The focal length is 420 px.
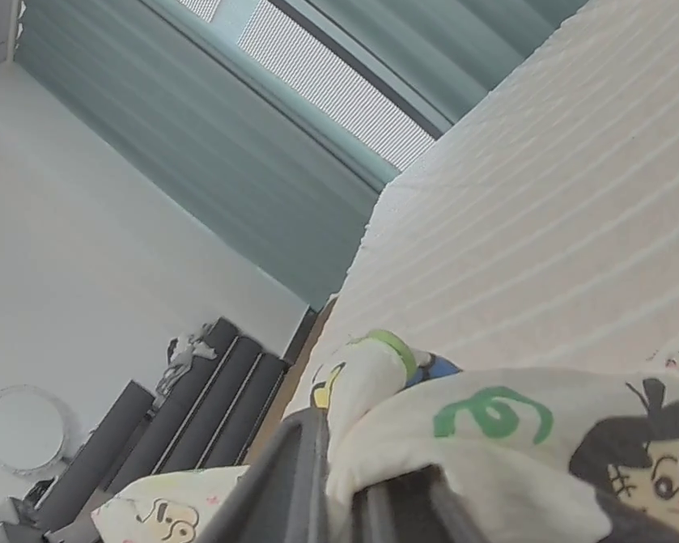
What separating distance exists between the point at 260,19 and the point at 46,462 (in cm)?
258.6

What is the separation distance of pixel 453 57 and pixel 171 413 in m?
2.209

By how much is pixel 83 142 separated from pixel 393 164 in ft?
6.891

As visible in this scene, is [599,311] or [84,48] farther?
[84,48]

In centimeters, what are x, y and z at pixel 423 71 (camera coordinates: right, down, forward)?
(36.3, -82.8, 160.9)

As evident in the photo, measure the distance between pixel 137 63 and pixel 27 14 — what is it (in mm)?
1048

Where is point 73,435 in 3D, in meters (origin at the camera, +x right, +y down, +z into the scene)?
(-1.472, 0.976, 2.079)

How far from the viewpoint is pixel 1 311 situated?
6.815 feet

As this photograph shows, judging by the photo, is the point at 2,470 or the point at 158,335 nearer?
the point at 2,470

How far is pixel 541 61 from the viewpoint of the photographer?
1043mm

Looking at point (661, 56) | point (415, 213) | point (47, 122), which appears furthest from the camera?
point (47, 122)

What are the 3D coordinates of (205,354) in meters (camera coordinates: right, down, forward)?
(-0.773, 0.500, 2.398)

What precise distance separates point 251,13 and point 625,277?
196.4 cm

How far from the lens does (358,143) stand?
195.9 cm

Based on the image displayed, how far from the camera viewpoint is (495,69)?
1.494m

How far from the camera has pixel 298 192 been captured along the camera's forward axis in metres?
2.298

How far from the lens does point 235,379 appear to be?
2.452 metres

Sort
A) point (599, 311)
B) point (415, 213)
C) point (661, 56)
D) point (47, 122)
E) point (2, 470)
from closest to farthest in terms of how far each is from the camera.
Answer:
point (599, 311) < point (661, 56) < point (415, 213) < point (2, 470) < point (47, 122)

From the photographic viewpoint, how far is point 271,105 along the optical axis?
1.948 metres

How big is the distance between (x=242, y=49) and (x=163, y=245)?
53.73 inches

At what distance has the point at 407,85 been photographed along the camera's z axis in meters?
1.694

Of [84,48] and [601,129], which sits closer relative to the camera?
[601,129]

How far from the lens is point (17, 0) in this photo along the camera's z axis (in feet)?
6.273
